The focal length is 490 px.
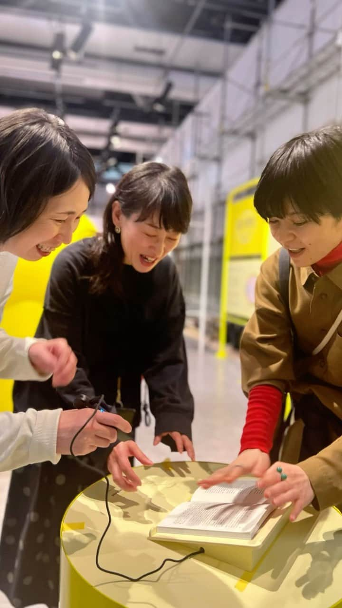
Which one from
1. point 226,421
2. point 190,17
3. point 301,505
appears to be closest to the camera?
point 301,505

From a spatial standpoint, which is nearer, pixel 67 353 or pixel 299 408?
pixel 67 353

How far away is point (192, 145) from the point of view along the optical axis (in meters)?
9.50

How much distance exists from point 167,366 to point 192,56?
7.04m

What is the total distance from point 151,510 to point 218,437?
1939 mm

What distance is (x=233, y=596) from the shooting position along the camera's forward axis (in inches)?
27.9

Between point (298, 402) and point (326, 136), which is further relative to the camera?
point (298, 402)

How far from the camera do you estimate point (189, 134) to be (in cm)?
973

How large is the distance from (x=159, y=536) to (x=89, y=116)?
9.52m

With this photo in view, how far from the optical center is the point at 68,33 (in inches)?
267

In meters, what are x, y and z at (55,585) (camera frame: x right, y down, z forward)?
(-0.30, 0.74, 1.28)

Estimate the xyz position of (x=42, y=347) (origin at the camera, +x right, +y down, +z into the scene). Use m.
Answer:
(-0.24, 0.08, 0.93)

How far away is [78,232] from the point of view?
198 cm

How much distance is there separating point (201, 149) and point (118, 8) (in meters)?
3.06

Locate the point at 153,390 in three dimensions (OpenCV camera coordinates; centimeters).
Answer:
(-5, 23, 129)

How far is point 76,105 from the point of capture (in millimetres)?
9250

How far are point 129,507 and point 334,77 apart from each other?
4.55 metres

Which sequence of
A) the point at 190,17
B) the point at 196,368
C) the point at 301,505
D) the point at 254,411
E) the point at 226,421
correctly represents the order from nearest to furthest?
the point at 301,505
the point at 254,411
the point at 226,421
the point at 196,368
the point at 190,17

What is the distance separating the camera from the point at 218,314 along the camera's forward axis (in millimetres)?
7699

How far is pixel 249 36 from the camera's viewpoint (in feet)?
21.2

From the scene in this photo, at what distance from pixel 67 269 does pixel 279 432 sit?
0.65 m

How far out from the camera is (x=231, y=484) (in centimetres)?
103

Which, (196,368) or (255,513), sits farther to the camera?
(196,368)
